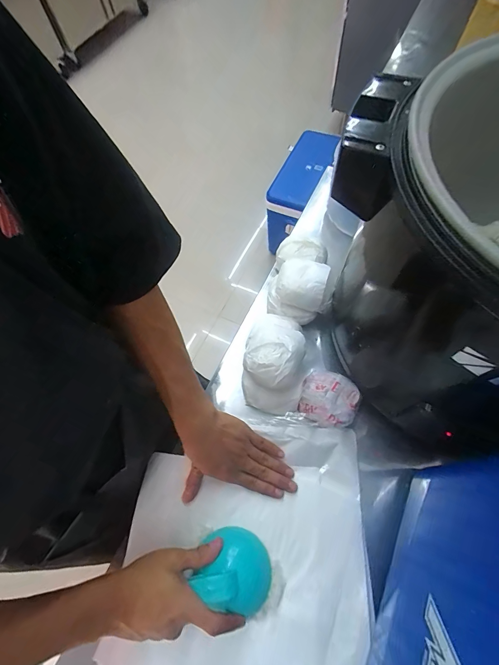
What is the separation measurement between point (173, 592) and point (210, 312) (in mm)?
1372

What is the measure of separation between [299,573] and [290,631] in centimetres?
5.9

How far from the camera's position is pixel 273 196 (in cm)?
131.0

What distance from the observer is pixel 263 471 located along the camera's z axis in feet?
1.408

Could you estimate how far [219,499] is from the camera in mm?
440

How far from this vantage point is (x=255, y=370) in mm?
434

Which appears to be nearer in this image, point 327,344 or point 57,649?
point 57,649

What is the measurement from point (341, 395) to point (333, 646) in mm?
290

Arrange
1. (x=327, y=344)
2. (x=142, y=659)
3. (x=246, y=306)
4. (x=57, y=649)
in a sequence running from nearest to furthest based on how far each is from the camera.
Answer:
(x=57, y=649) < (x=142, y=659) < (x=327, y=344) < (x=246, y=306)

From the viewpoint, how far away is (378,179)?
0.275 meters

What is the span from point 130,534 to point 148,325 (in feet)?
0.912

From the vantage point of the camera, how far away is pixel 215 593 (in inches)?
13.53

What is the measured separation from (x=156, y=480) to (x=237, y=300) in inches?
56.85

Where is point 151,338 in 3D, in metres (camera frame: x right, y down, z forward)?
(-0.109, 0.007, 0.347)

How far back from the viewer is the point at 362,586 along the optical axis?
382 millimetres

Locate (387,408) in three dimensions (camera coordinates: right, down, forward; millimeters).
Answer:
(202, 111, 455)

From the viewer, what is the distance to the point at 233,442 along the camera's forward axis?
411 mm

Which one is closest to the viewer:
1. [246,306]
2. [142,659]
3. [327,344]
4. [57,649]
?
[57,649]

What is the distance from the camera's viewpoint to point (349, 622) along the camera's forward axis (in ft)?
1.214

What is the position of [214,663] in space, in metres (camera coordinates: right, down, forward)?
(-0.041, 0.389, 0.366)

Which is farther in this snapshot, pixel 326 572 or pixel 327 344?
pixel 327 344

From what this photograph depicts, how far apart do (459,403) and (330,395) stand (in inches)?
6.15

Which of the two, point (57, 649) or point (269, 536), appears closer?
point (57, 649)
